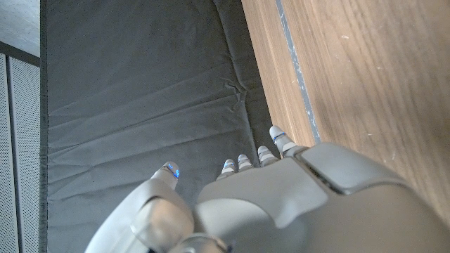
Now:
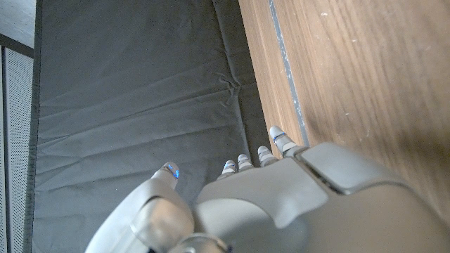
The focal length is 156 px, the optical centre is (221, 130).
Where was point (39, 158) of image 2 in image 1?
[50, 167]
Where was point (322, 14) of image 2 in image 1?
[342, 36]
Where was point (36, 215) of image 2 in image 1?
[50, 224]
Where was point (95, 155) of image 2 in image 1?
[105, 163]
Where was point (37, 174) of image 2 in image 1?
[49, 183]
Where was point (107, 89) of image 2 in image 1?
[115, 97]
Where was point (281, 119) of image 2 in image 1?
[292, 126]
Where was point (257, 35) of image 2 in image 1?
[265, 42]
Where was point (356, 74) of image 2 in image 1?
[380, 99]
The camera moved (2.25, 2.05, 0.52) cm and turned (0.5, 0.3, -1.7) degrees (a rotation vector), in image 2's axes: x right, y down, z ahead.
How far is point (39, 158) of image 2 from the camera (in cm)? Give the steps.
Match in image 1: (50, 167)
Lens distortion: small
Without the rotation = (50, 167) rotated by (-0.5, -0.3, 1.7) degrees = (47, 164)
Parallax in x = 47 - 39 = 8 px, too small to triangulate
Estimated depth ~ 55.4 cm
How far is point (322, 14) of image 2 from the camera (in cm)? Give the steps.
Match in image 1: (342, 36)
Lens distortion: small, but non-square pixels can throw off triangulation
Estimated depth ~ 14.0 cm
